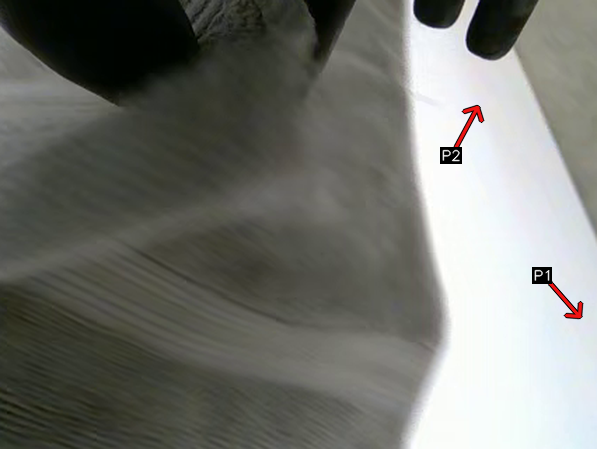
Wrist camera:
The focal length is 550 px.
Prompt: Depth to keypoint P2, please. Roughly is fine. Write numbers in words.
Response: five hundred ninety-four millimetres

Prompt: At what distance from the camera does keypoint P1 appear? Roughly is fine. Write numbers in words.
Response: five hundred thirty-two millimetres

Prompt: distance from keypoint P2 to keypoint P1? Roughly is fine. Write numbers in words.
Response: two hundred thirty millimetres

